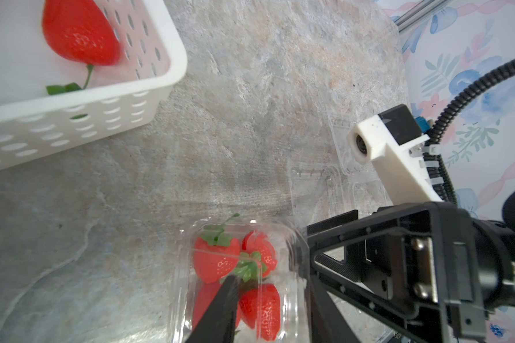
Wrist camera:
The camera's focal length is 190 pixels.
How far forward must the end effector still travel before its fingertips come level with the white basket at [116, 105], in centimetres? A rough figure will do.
Roughly 5 centimetres ahead of the tips.
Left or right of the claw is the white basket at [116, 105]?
left
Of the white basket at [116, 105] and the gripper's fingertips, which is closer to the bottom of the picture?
The gripper's fingertips are nearer the bottom of the picture than the white basket at [116, 105].
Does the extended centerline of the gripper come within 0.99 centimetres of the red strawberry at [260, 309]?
No
